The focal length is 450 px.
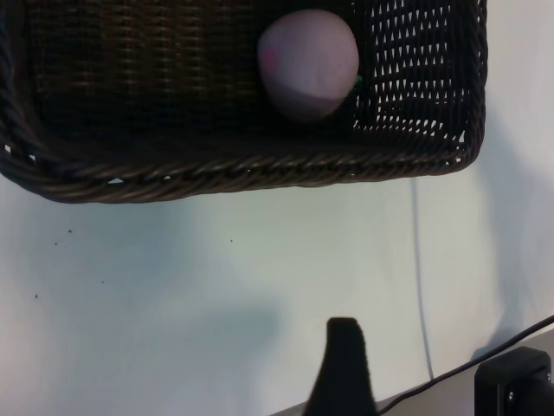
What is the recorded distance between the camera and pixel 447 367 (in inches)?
18.98

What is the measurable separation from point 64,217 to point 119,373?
0.335 ft

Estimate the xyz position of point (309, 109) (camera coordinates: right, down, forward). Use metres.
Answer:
(0.018, -0.057, 0.298)

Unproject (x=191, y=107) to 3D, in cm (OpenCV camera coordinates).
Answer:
(-5.6, -5.5, 28.1)

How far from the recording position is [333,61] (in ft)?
0.93

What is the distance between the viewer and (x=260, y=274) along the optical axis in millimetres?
340

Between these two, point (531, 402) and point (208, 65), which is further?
point (531, 402)

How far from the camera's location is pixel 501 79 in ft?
1.67

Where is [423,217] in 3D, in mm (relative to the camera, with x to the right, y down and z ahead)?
(142, 21, 452)

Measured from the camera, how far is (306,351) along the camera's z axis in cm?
36.7

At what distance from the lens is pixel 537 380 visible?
19.50 inches

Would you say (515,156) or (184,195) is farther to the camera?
(515,156)

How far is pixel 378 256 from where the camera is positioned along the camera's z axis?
0.41 m

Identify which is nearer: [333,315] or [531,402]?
[333,315]

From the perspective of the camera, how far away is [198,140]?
26.6 centimetres

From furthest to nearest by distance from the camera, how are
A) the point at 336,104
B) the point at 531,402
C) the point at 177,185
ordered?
the point at 531,402
the point at 336,104
the point at 177,185

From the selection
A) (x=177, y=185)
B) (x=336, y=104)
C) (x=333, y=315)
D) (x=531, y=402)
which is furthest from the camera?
(x=531, y=402)

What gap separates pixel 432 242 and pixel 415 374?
0.435 feet

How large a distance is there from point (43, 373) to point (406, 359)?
12.67 inches

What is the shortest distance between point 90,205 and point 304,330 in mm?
194

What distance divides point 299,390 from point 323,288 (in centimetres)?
8.3

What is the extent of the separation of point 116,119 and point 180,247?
93mm

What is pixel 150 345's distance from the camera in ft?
0.95
